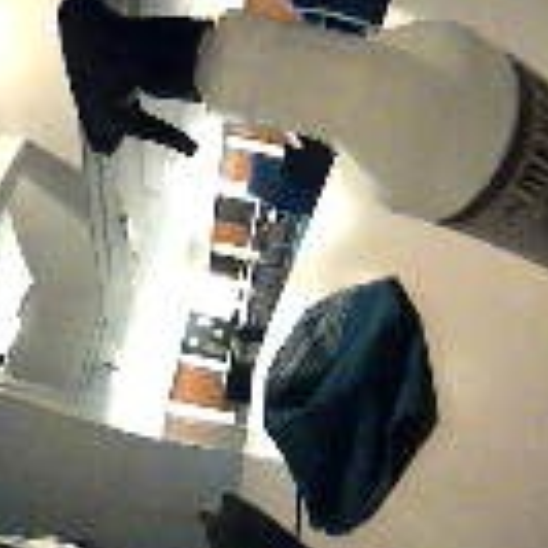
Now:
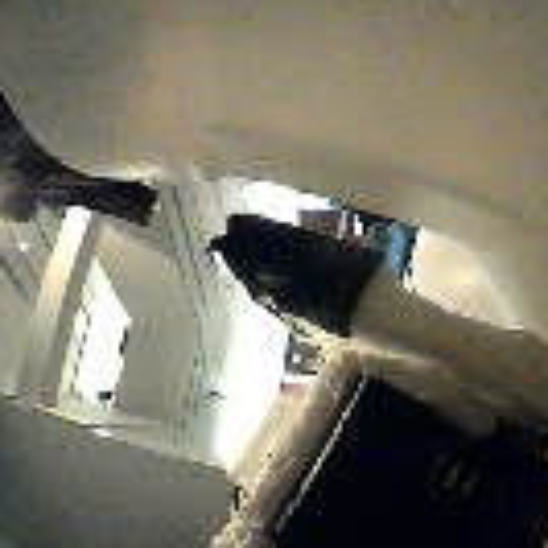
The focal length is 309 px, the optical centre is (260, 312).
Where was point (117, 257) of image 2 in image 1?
[28, 212]
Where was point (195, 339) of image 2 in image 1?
[96, 307]
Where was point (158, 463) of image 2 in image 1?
[55, 422]
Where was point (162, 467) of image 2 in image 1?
[63, 430]
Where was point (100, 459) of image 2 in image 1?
out of view
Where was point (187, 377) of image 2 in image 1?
[85, 345]
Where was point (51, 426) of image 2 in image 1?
out of view
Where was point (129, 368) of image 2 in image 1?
[27, 331]
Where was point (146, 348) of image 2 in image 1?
[46, 311]
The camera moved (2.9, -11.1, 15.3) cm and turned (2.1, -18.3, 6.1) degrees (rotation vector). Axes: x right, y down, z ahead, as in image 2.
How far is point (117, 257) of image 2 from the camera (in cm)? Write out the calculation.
Same point in image 1: (28, 212)
Lens distortion: too large to triangulate
Estimated depth ≈ 349.7 cm
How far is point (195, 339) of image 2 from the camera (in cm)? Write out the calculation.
Same point in image 1: (96, 307)
Lens distortion: too large to triangulate
Estimated depth ≈ 363.0 cm
